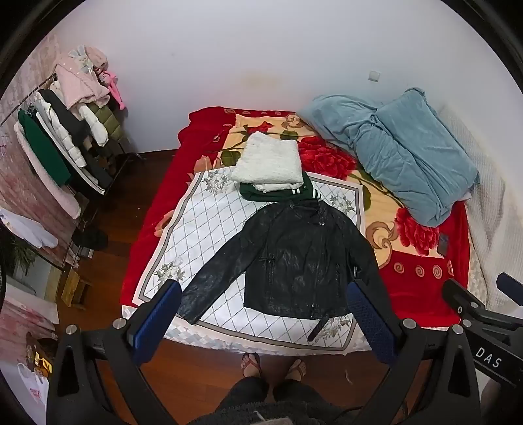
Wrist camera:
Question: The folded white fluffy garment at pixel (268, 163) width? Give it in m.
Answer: Somewhere near 0.329 metres.

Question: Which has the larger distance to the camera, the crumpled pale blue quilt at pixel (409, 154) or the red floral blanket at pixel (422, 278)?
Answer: The crumpled pale blue quilt sits farther back.

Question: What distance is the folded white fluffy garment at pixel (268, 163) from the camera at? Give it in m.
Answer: Depth: 0.997 metres.

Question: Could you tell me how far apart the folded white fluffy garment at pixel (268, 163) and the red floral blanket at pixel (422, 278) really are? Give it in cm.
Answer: That's roughly 105.8 centimetres.

